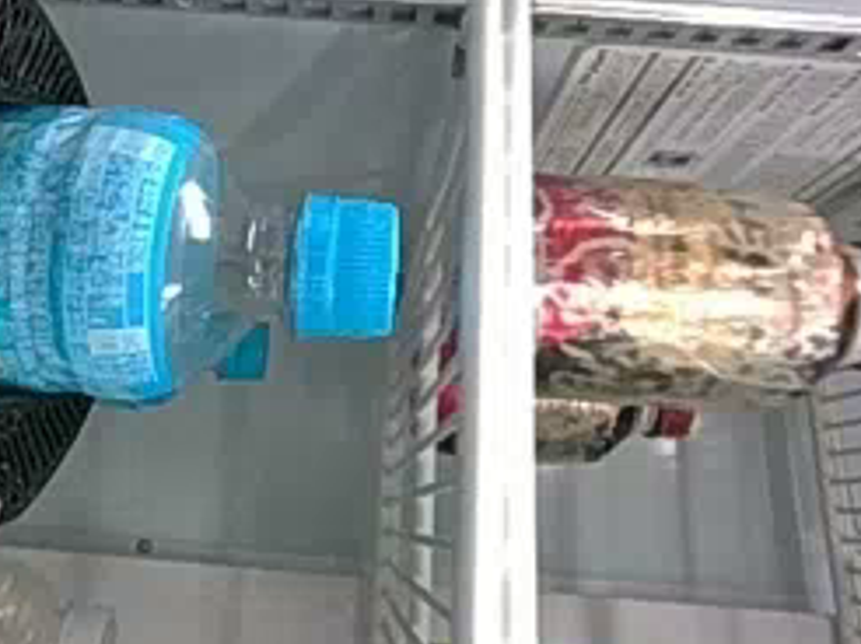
Q: Which sideways nudge to the blue cap located at 348,236 is the risky one with the blue-capped plastic bottle located at 12,246 nearby, left or right from the camera's view?
A: left
Q: The arm must reach the blue cap located at 348,236, starting from the blue-capped plastic bottle located at 12,246; which direction across the image is that, left or right?
A: right
